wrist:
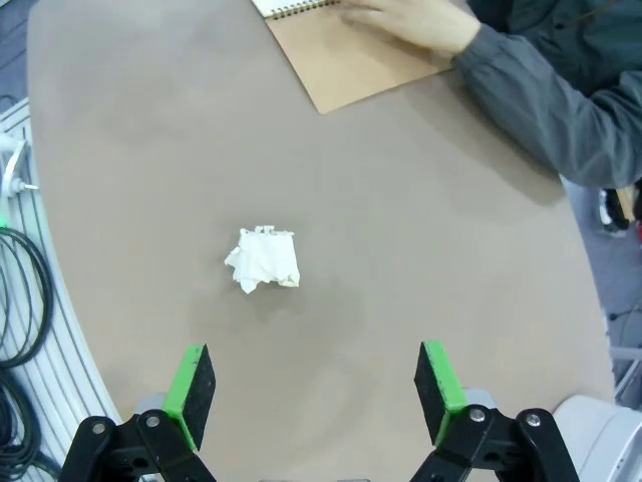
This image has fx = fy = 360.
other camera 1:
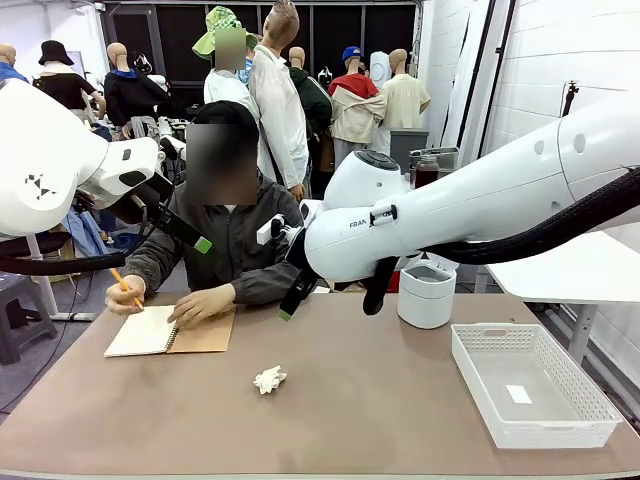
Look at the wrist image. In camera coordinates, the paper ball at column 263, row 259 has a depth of 32.2cm.
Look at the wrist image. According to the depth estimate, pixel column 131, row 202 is 32.8cm from the camera.
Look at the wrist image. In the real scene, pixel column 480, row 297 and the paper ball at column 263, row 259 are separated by 23.5cm, point to point.
